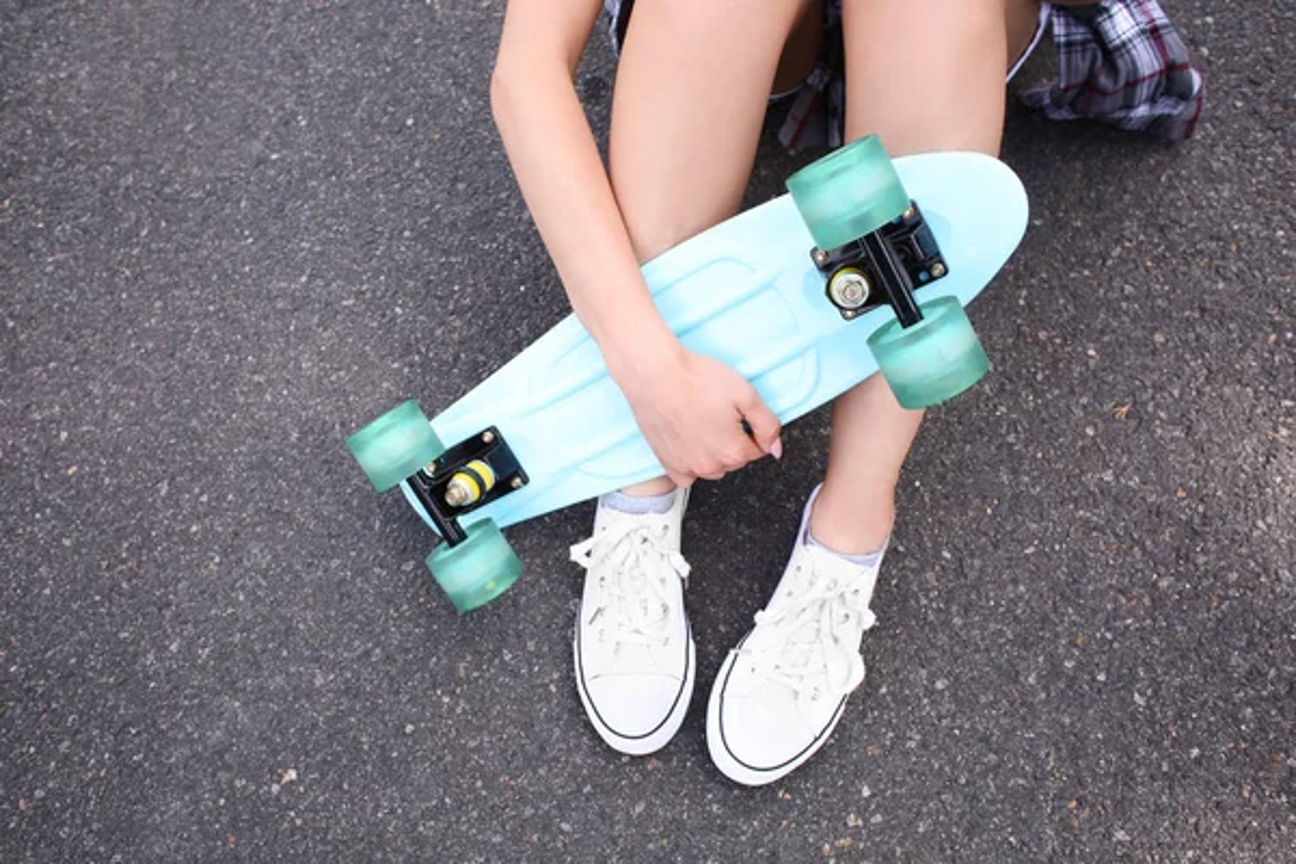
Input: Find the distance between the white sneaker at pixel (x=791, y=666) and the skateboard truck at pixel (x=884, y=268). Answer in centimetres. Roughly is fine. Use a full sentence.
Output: The distance separating the white sneaker at pixel (x=791, y=666) and the skateboard truck at pixel (x=884, y=268) is roughly 36cm.
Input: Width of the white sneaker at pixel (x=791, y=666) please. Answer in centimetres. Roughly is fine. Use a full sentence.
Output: Width-wise, the white sneaker at pixel (x=791, y=666) comes in at 10cm.
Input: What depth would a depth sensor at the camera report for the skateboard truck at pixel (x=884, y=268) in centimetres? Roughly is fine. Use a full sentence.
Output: The distance from the camera to the skateboard truck at pixel (x=884, y=268) comes out to 105cm.
